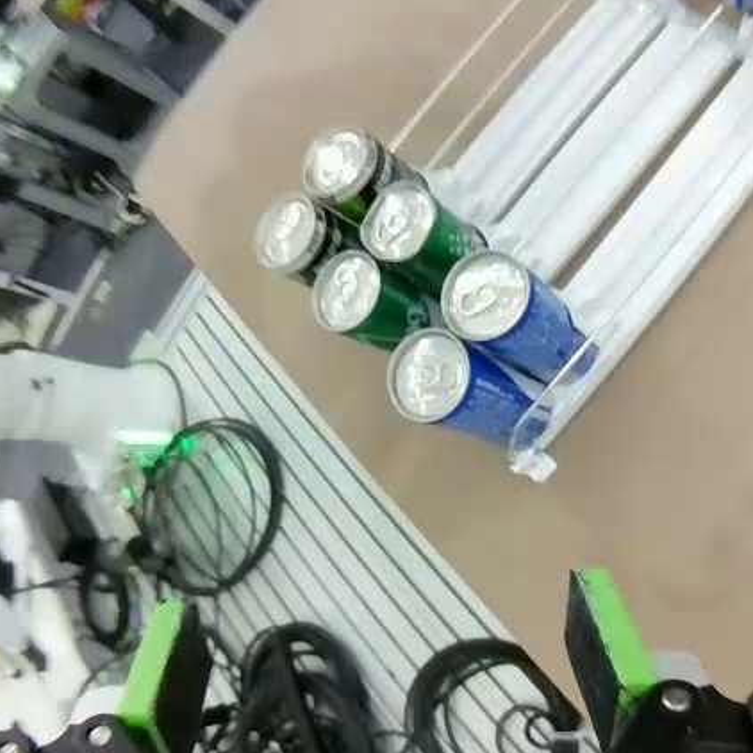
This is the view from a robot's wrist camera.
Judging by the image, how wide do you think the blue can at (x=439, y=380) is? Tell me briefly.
0.046 m wide.
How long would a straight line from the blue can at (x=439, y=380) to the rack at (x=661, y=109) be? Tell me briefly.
I'd say 0.292 m.
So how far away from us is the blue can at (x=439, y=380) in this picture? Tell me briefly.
The depth is 0.347 m.
